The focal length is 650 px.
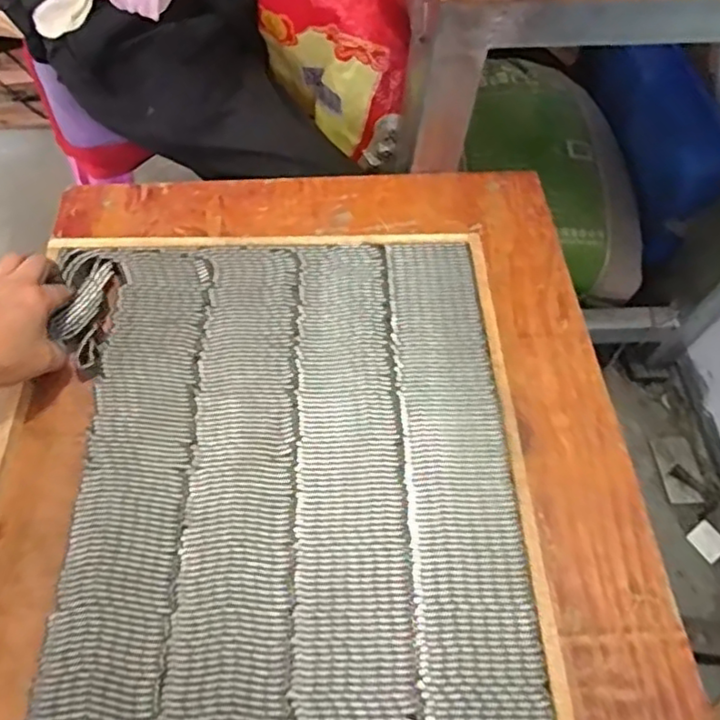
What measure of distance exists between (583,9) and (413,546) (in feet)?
1.433

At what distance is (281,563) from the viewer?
1.553 feet

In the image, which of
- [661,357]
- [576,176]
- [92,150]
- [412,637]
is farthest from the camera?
[661,357]

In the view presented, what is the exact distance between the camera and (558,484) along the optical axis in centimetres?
54.0

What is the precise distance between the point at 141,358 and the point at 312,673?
257 millimetres

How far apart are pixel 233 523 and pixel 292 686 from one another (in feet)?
0.347

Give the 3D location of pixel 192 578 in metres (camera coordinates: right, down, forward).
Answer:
(-0.116, 0.144, 0.463)

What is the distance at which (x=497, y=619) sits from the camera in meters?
0.464

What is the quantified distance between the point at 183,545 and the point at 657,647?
0.327m

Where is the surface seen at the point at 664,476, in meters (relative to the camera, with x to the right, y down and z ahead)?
(0.471, 0.171, 1.117)

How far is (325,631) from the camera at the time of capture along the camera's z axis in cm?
45.5

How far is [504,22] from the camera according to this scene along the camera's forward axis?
0.508 m

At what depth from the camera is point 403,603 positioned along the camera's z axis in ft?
1.519

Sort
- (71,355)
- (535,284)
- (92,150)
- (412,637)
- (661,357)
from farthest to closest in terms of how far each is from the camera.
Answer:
(661,357) → (92,150) → (535,284) → (71,355) → (412,637)

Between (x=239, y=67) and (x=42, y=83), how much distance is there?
0.271 m

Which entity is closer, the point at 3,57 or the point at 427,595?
the point at 427,595

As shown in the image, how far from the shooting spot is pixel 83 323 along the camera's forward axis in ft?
1.779

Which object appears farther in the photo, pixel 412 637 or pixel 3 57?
pixel 3 57

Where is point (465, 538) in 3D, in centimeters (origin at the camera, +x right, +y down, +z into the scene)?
(7.0, 11.8, 48.6)

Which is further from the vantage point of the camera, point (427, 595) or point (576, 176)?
point (576, 176)

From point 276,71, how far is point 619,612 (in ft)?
2.402

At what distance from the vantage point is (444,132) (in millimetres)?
629

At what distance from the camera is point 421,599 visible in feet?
1.535
